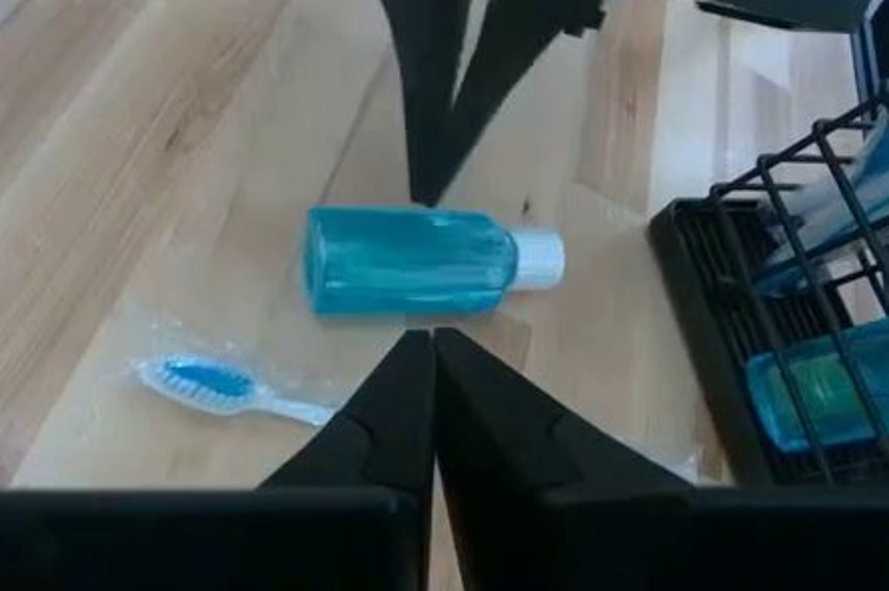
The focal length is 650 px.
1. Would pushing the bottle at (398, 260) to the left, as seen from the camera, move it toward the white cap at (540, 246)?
no
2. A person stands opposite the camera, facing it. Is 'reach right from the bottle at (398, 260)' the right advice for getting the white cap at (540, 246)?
no
